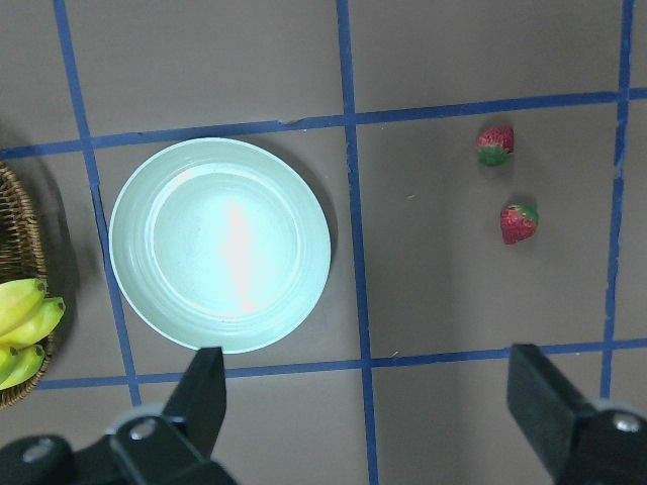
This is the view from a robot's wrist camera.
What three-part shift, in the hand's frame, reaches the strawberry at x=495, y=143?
Right 119 millimeters, up 69 millimeters and forward 256 millimeters
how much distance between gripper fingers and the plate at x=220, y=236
303 millimeters
